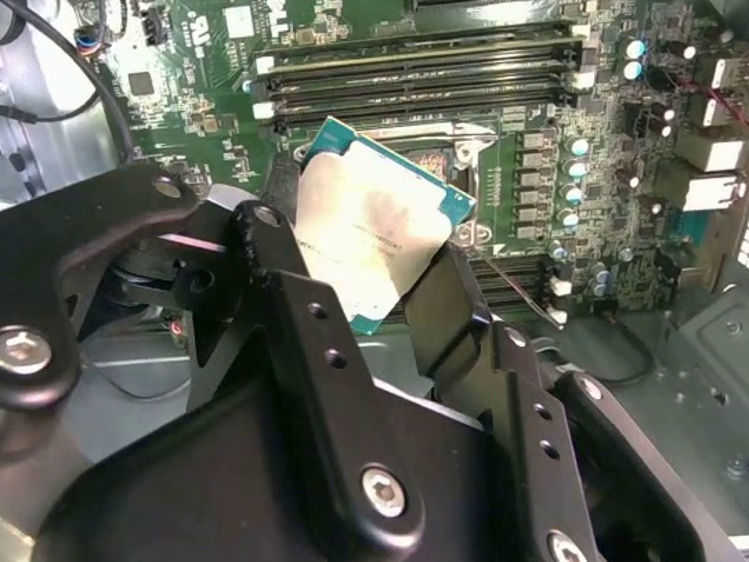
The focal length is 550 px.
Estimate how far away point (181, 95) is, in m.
0.272
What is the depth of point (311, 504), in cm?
6.3
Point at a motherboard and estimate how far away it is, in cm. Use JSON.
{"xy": [531, 65], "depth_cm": 26.0}
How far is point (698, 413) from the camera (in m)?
0.261
